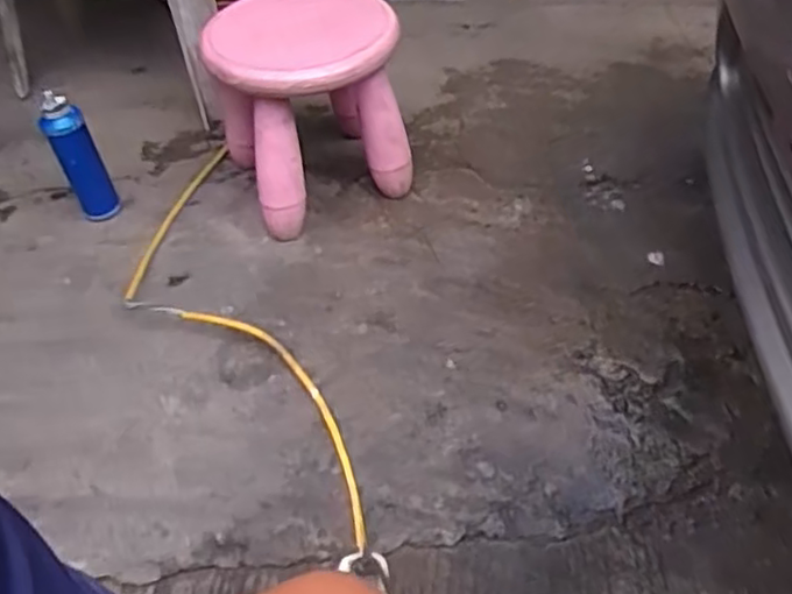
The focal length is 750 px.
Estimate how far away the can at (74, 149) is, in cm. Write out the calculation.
Edges: (45, 91), (109, 219)
Real size ≈ 23.0 cm
Size in the image = √((109 − 45)² + (219 − 91)²) = 143 px
Depth = focal length × real size / size in the image = 750 × 23.0 / 143 = 120.6 cm
